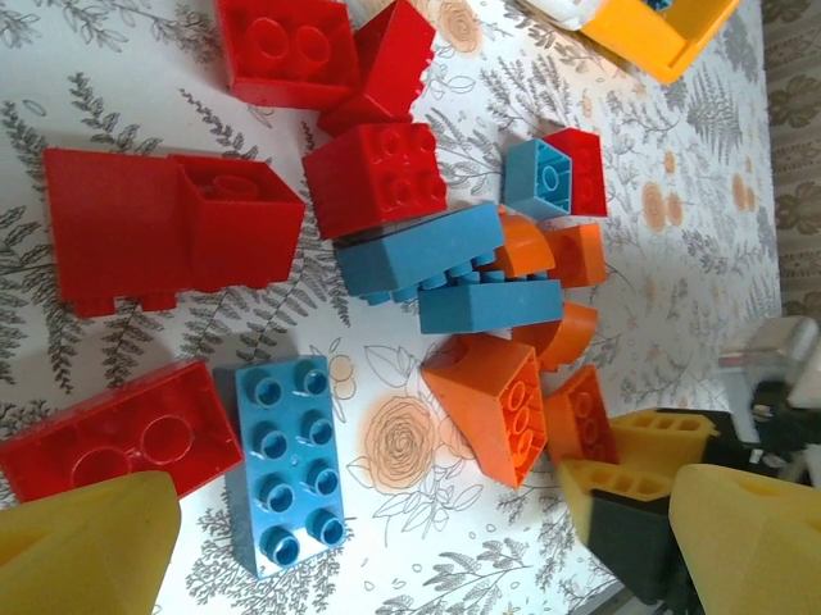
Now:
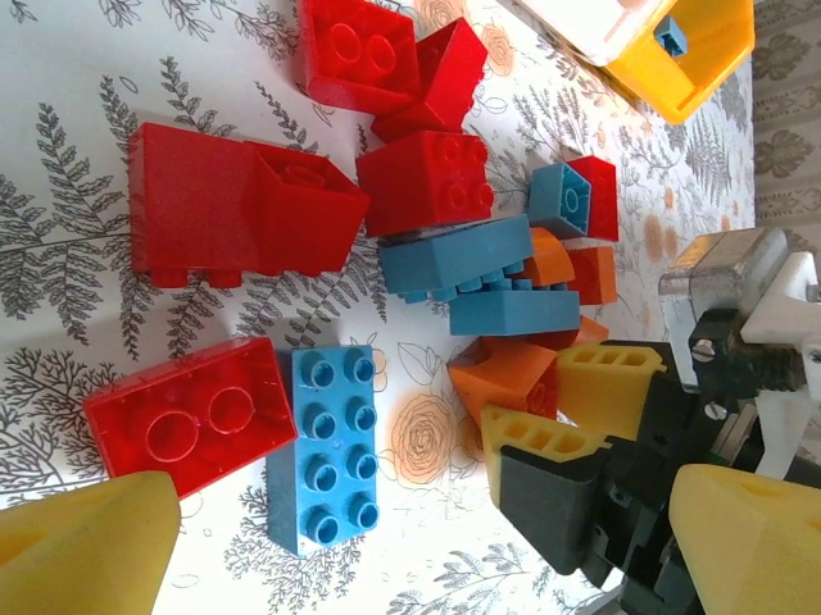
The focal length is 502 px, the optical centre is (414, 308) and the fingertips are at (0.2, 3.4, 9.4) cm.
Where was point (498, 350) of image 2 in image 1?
[472, 347]
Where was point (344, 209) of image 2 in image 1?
[278, 218]
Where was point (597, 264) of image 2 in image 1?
[581, 245]
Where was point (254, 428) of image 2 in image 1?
[196, 455]
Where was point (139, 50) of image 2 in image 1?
[42, 69]
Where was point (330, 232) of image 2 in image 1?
[268, 243]
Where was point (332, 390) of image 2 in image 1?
[282, 406]
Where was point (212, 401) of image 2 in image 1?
[144, 432]
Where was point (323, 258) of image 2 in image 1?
[265, 269]
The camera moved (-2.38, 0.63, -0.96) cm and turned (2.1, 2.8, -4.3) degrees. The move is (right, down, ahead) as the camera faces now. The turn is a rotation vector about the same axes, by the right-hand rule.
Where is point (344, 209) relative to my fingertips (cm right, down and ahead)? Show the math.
In image 1: (278, 218)
Lens distortion: small
Corrected for the turn = (278, 218) rotated by (-2.1, -2.8, 4.3) degrees = (259, 225)
Parallax in x = 259 − 344 = -85 px
Pixels from centre = 259 − 414 = -155 px
Depth = (focal length × move right − pixels from centre × move ahead) ÷ parallax = (502 × (-2.38) − (-155) × (-0.96)) ÷ (-85) = (-1194.76 − 148.8) ÷ (-85) = -1343.56 ÷ (-85) = 15.8 cm
Right of the camera = (x − centre x) × depth ÷ focal length = (344 − 414) × 15.8 ÷ 502 = -2.2 cm
Down from the camera = (y − centre y) × depth ÷ focal length = (209 − 308) × 15.8 ÷ 502 = -3.1 cm
Offset = (right, down, depth) − fingertips = (-2.2, -3.1, 15.8) − (0.2, 3.4, 9.4) = (-2.4, -6.5, 6.4) cm
Between the fingers? no
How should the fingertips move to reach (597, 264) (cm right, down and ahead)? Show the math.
In image 1: (581, 245)
Lens distortion: small
Corrected for the turn = (581, 245) rotated by (-2.1, -2.8, 4.3) degrees = (557, 276)
Parallax in x = 557 − 597 = -40 px
Pixels from centre = 557 − 414 = 143 px
Depth = (focal length × move right − pixels from centre × move ahead) ÷ parallax = (502 × (-2.38) − 143 × (-0.96)) ÷ (-40) = (-1194.76 − (-137.28)) ÷ (-40) = -1057.48 ÷ (-40) = 26.4 cm
Right of the camera = (x − centre x) × depth ÷ focal length = (597 − 414) × 26.4 ÷ 502 = 9.6 cm
Down from the camera = (y − centre y) × depth ÷ focal length = (264 − 308) × 26.4 ÷ 502 = -2.3 cm
Offset = (right, down, depth) − fingertips = (9.6, -2.3, 26.4) − (0.2, 3.4, 9.4) = (9.4, -5.7, 17.0) cm
Between the fingers? no
